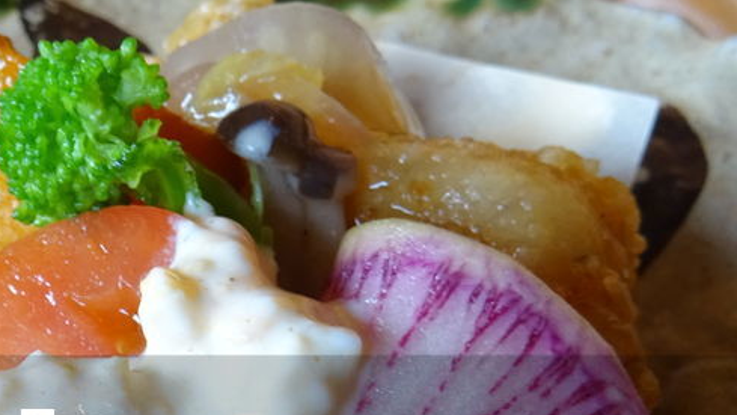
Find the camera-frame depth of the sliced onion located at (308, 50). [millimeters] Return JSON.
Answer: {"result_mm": 156}
